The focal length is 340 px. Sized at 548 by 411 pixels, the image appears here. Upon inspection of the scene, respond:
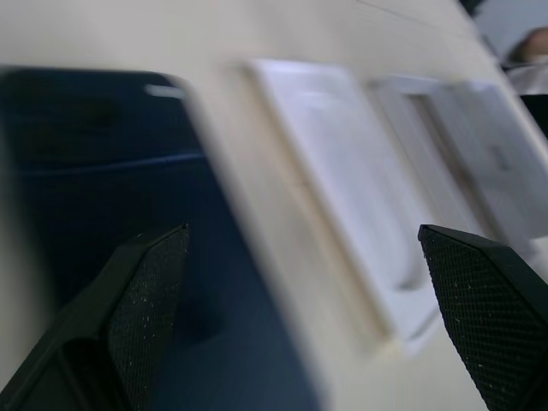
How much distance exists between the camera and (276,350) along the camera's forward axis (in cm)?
12.9

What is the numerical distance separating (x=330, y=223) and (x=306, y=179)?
2.8 cm

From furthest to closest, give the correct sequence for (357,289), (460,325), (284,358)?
1. (357,289)
2. (284,358)
3. (460,325)

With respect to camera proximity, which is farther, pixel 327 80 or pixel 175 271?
pixel 327 80

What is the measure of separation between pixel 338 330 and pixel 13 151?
0.15 m

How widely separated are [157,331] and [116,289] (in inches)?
0.79

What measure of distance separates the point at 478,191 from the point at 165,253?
0.31 m

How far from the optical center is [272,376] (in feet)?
0.41

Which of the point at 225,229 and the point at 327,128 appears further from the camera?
the point at 327,128

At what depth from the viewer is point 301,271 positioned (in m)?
0.16

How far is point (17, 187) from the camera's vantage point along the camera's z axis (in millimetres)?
99

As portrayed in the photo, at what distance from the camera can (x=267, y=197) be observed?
0.17 meters

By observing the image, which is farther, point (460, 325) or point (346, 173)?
point (346, 173)

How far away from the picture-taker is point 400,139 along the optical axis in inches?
10.54

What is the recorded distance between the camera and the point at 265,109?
0.635 ft

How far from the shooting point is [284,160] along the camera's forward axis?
0.19m

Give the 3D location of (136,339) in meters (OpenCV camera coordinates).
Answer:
(-0.027, 0.026, 0.065)

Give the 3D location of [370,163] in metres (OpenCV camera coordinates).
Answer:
(0.065, -0.030, 0.228)

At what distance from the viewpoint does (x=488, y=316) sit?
6.9cm

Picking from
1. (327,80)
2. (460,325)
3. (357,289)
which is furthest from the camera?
(327,80)

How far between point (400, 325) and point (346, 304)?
3.8 centimetres

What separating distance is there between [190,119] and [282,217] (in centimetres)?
6.4

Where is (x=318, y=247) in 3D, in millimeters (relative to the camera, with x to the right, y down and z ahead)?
(23, 20, 175)
